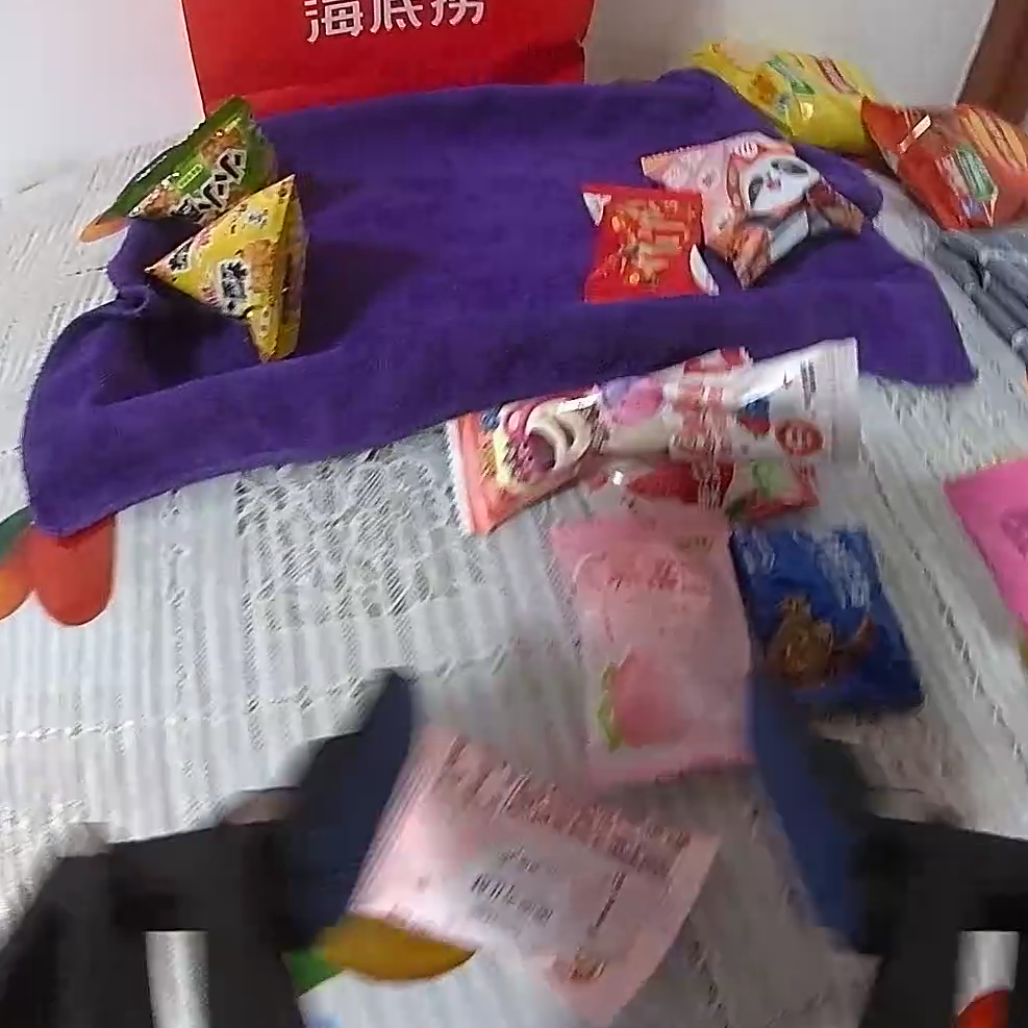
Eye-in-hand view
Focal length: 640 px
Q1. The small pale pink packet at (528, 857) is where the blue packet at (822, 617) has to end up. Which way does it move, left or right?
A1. Left.

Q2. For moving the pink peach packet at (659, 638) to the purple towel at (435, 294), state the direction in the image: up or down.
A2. Up.

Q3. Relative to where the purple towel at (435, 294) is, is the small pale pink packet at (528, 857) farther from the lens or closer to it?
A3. Closer.

